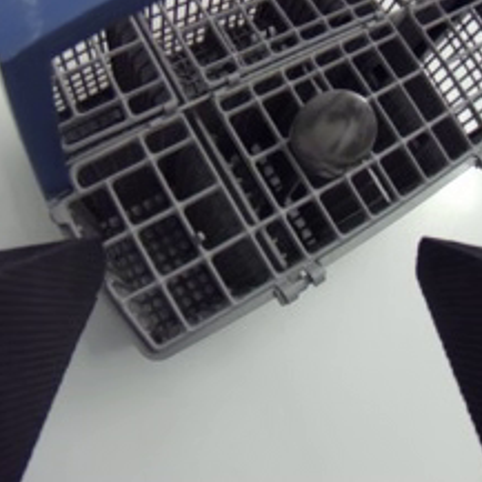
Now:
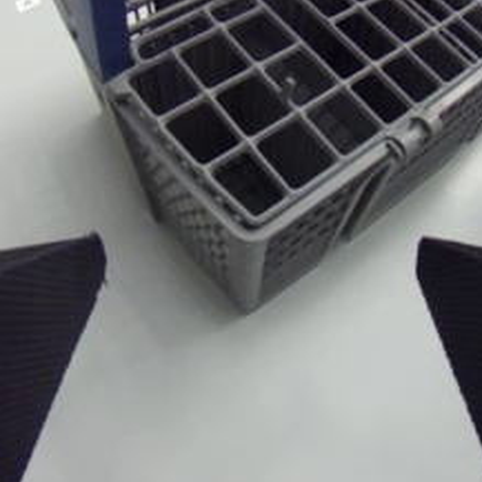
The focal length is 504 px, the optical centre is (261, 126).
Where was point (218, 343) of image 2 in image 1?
[136, 358]
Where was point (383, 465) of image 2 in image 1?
[258, 472]
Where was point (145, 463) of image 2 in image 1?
[70, 446]
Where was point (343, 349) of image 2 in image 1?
[238, 376]
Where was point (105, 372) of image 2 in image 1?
hidden
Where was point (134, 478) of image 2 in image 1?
[60, 457]
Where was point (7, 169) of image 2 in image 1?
out of view
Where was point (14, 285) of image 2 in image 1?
on the gripper
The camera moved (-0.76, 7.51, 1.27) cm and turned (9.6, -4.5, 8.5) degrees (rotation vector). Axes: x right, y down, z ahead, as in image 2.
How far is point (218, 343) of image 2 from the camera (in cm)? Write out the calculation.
In image 1: (136, 358)
Lens distortion: too large to triangulate
Depth by eye: about 21.6 cm
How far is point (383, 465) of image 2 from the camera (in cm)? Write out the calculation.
In image 1: (258, 472)
Lens distortion: too large to triangulate
Depth by eye: about 18.6 cm
